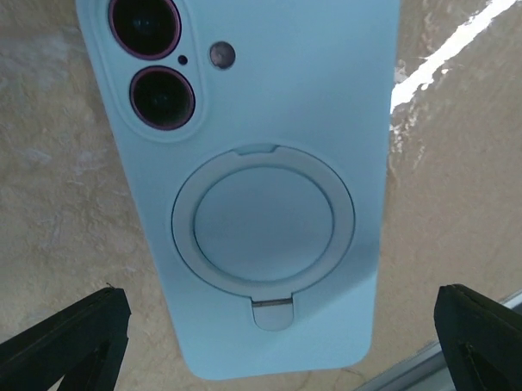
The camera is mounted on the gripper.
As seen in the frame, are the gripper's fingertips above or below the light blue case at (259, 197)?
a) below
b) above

a)

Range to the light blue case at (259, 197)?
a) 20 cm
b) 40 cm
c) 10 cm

c)

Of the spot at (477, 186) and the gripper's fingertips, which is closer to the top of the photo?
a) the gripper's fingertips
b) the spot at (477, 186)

b)

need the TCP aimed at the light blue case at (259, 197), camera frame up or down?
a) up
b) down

a)

